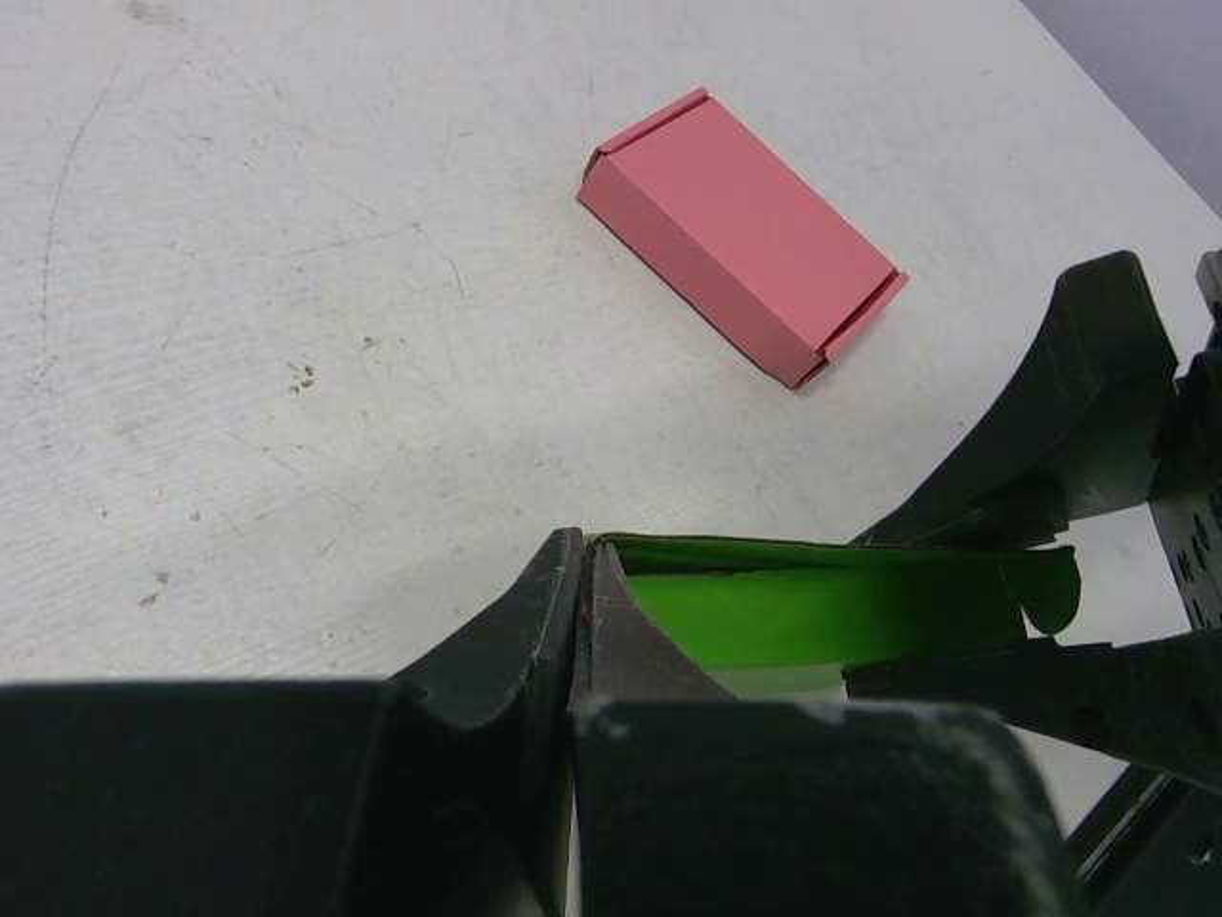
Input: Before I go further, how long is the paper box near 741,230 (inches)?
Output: 5.1
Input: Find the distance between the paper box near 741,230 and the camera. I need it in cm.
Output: 31.4
